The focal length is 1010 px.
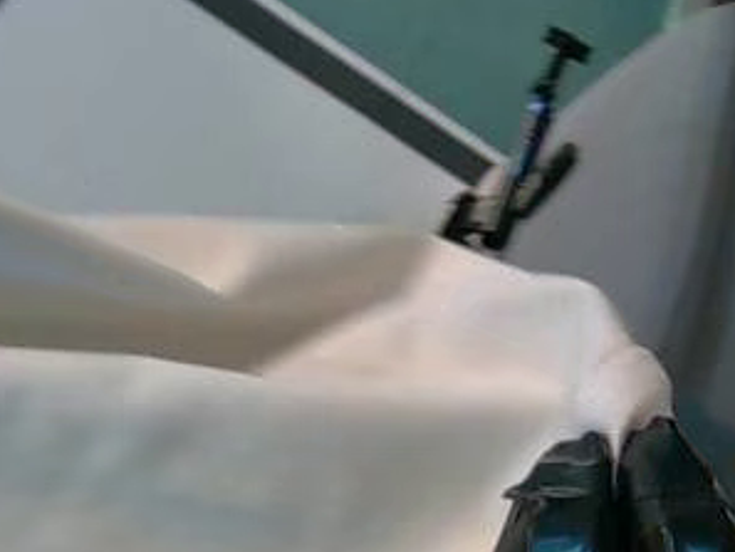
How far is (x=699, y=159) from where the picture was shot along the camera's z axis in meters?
0.927

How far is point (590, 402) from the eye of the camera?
103 mm

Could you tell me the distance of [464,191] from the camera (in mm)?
1423

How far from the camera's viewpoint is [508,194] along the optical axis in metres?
1.185
